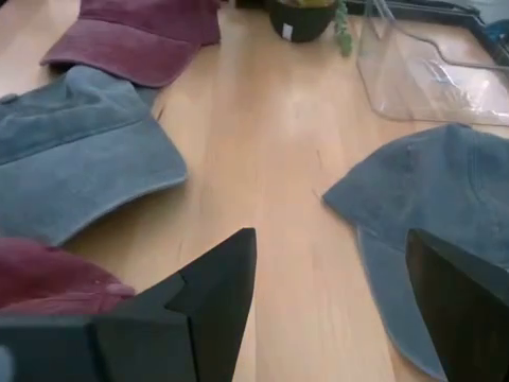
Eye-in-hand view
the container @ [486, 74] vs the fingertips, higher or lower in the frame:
Higher
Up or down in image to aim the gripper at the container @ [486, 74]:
Up
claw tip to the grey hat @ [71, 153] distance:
23.7 cm
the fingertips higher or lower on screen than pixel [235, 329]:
Higher
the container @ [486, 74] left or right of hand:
Right
